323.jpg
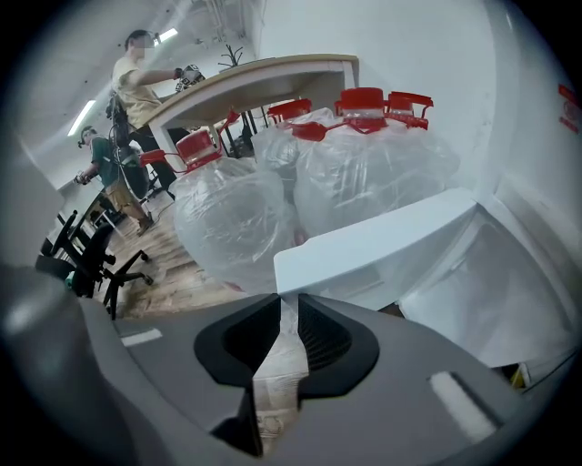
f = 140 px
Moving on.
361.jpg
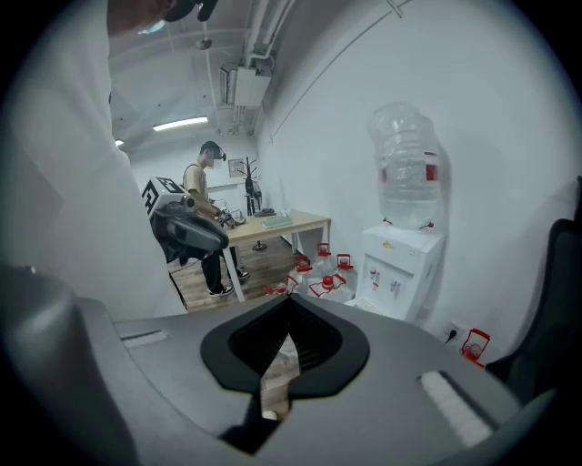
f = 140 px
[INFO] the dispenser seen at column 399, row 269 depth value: 44.1 centimetres
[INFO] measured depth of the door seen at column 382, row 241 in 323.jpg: 10.4 centimetres
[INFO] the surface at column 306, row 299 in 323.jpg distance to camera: 9.3 centimetres
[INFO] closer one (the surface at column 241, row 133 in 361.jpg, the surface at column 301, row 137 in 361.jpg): The surface at column 301, row 137 in 361.jpg
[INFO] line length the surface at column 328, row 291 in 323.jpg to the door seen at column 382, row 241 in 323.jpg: 6.2 centimetres
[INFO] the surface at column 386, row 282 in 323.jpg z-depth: 11.4 centimetres
